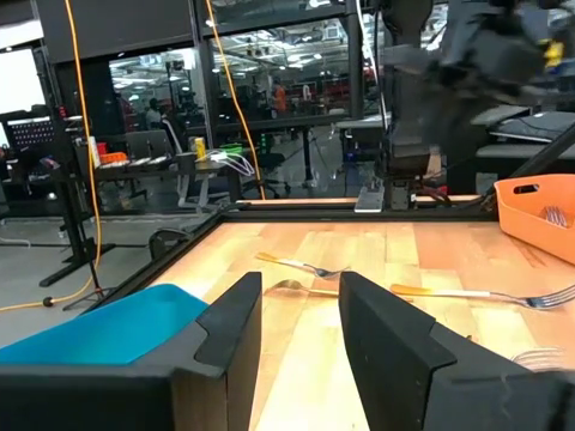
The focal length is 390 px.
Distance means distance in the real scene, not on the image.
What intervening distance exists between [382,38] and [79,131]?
2.044 m

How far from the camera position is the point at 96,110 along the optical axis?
352.1 centimetres

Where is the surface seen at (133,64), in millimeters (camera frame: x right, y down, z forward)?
(-1413, -1388, 3467)

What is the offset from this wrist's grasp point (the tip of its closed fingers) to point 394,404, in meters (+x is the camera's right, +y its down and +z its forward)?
(0.017, 0.015, -0.037)

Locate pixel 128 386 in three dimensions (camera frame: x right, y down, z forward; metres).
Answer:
(-0.014, 0.016, 0.034)

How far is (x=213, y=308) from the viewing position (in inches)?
3.11

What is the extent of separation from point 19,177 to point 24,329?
95.1cm

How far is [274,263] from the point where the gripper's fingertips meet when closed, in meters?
0.498

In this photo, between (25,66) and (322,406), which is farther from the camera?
(25,66)

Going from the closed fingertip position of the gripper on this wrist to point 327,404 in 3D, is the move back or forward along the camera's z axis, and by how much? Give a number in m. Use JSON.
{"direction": "forward", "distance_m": 0.212}

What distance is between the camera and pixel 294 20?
11.114 ft

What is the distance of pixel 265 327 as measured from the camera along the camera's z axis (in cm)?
43.8

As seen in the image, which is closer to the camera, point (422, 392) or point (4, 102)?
point (422, 392)

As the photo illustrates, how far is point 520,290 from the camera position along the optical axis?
473 mm

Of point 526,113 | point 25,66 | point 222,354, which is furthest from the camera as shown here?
point 25,66

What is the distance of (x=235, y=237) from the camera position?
727 millimetres

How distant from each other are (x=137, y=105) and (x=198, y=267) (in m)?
3.381

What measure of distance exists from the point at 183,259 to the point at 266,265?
151 mm

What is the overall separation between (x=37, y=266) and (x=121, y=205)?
1.012 m

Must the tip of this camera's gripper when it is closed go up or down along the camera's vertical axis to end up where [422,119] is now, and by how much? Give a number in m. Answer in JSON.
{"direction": "up", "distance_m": 0.131}

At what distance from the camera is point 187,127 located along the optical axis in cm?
355.8

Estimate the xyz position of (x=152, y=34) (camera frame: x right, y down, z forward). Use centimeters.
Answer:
(-120.4, -161.8, 338.5)

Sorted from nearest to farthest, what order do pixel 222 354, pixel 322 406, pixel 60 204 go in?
pixel 222 354
pixel 322 406
pixel 60 204

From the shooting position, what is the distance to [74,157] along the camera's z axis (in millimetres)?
2201

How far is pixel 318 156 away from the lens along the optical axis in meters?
3.555

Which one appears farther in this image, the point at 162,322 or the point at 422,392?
the point at 162,322

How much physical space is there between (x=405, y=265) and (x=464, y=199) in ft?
1.100
